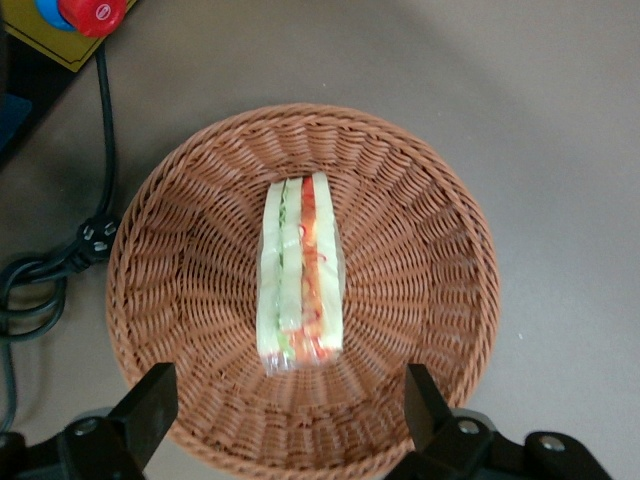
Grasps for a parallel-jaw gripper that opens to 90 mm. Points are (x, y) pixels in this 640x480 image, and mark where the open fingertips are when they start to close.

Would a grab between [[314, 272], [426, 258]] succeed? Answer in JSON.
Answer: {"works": false, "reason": "finger_hits_object"}

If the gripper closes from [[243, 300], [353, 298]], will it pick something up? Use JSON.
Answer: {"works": true}

